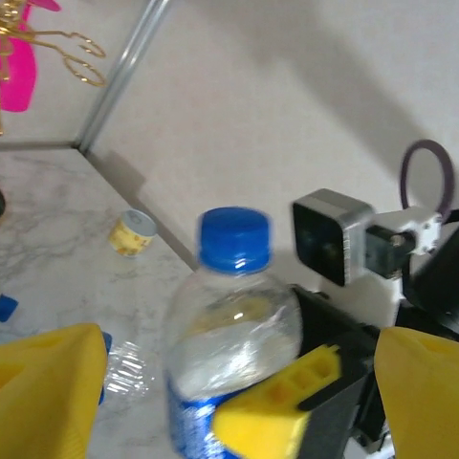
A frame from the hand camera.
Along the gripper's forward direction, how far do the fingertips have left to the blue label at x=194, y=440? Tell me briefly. Estimated 1.0 in.
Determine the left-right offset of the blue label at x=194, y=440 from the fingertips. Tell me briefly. 0.8 in left or so.
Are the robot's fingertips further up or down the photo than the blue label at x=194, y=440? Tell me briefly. In the photo, the robot's fingertips appear further up.
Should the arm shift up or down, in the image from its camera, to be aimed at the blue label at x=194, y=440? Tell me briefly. Down, in its own frame.
